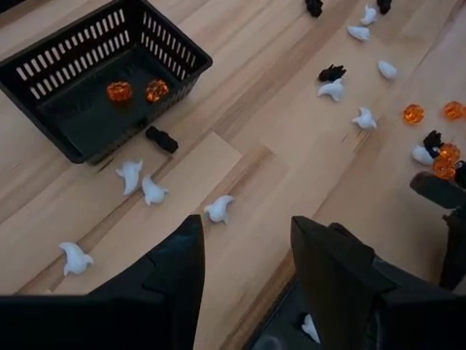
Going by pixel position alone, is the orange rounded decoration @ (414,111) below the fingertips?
No.
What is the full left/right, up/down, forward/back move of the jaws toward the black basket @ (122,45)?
To land the fingertips on the black basket, translate the gripper 12.1 centimeters to the left, 7.5 centimeters up and 26.7 centimeters forward.
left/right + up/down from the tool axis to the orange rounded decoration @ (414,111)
For a straight-on approach to the orange rounded decoration @ (414,111), shift the end effector 22.1 centimeters to the right and 0.1 centimeters up.
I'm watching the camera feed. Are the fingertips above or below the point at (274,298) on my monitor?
The fingertips appear above the point at (274,298) in the 2D image.
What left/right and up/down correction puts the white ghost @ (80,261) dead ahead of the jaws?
The in-plane displacement between the gripper axis and the white ghost @ (80,261) amounts to 13.1 centimeters to the left and 9.8 centimeters down.
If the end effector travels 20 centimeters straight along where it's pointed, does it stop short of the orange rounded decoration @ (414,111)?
Yes
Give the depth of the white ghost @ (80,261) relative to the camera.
The white ghost @ (80,261) is at a depth of 26.0 centimeters.
